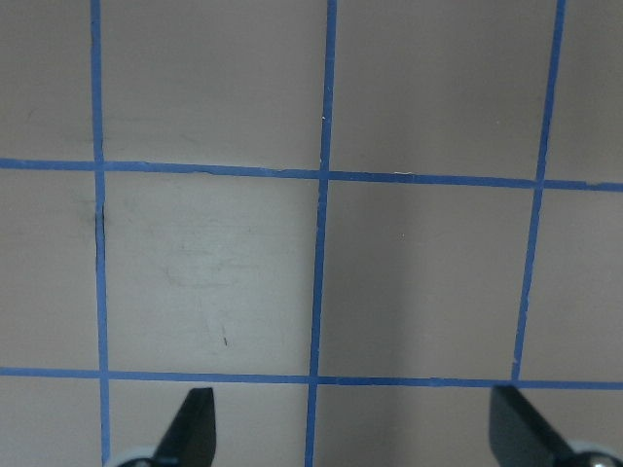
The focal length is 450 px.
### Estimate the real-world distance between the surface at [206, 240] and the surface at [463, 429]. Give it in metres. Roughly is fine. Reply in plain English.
Around 0.38m, point to point.

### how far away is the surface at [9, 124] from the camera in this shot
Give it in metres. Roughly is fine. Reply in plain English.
The surface at [9, 124] sits about 0.47m away.

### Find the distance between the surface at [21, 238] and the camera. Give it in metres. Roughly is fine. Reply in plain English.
The surface at [21, 238] sits about 0.49m away.

